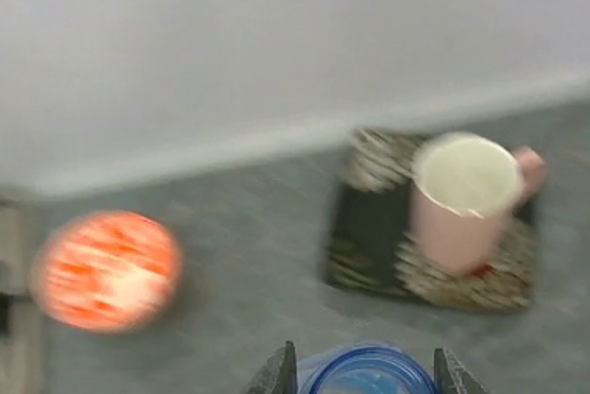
> Could a parallel gripper set to 26 cm close around the red bowl near x=110, y=268?
(A) No
(B) Yes
(B)
> Estimate the distance from the camera to the tray near x=17, y=315.
(A) 111.8 cm
(B) 39.9 cm
(C) 79.3 cm
(D) 56.2 cm
(D)
